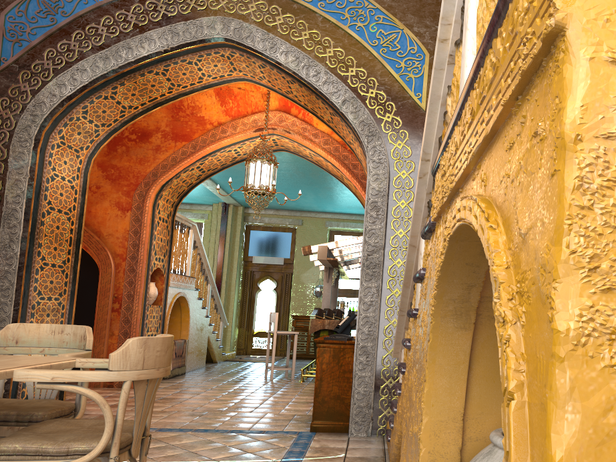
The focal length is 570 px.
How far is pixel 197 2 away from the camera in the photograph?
7.18 meters

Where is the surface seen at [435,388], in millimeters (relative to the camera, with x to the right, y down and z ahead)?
(480, 596, 2070)

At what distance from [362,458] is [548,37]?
196 inches

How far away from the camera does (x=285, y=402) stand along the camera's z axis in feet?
27.9

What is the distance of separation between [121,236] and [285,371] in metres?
4.16

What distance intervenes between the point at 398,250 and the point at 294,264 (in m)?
11.4

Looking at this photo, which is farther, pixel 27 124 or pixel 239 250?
pixel 239 250

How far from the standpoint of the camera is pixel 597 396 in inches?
26.3

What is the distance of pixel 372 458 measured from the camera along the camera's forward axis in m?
5.18

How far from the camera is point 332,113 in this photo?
716 centimetres

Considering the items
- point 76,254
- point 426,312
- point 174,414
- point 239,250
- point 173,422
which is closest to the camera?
point 426,312

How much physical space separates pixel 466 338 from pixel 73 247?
680cm

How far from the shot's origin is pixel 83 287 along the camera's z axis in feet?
36.1

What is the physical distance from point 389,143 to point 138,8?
3.20 meters

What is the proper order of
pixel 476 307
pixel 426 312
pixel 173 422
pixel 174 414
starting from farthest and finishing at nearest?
pixel 174 414 → pixel 173 422 → pixel 426 312 → pixel 476 307

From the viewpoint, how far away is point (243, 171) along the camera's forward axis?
1352 centimetres

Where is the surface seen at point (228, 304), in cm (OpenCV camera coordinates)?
(-223, 217, 1741)

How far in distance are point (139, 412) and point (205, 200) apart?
14654 millimetres

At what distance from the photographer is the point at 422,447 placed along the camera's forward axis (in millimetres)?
2071

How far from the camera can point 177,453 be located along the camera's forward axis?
5.43 meters

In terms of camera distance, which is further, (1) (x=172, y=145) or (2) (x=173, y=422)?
(1) (x=172, y=145)

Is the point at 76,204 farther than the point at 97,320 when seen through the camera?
No

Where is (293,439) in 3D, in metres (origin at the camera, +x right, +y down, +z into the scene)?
(-0.12, 2.19, 6.01)
